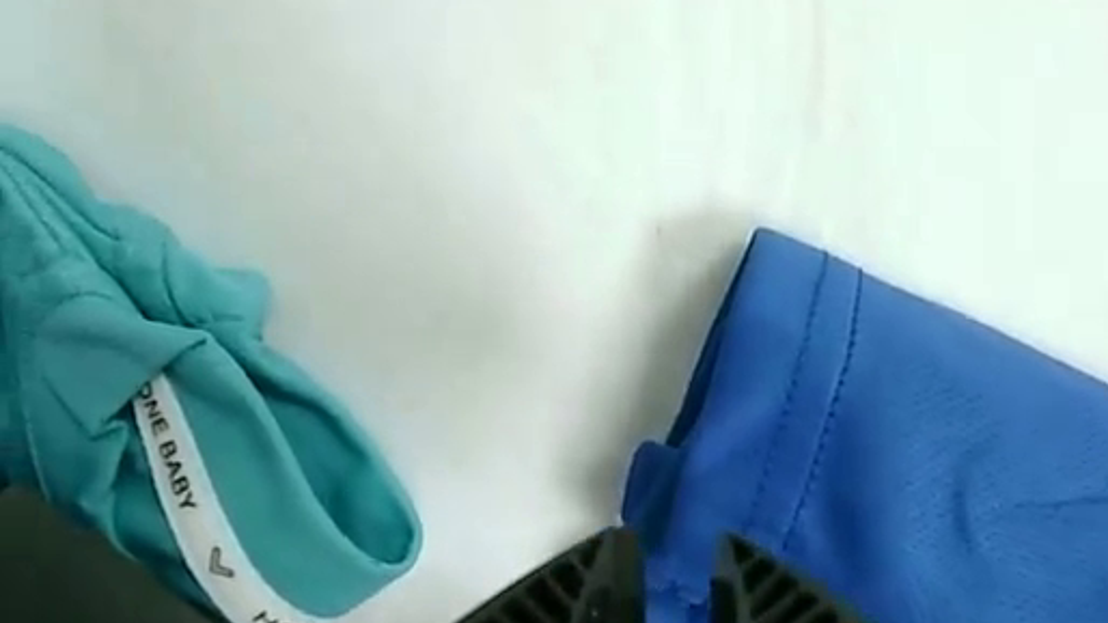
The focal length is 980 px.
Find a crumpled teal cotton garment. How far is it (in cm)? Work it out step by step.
Position in the image: (203, 436)
Opposite edges: (82, 520), (258, 274)
Apparent span = sqrt((258 - 82)^2 + (520 - 274)^2) = 302 px
Real span: about 4.9 cm
Depth = focal length * real span / apparent span = 980 * 4.9 / 302 = 15.9 cm
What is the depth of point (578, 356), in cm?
16.9
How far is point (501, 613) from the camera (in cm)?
11.0
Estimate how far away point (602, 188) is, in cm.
16.4
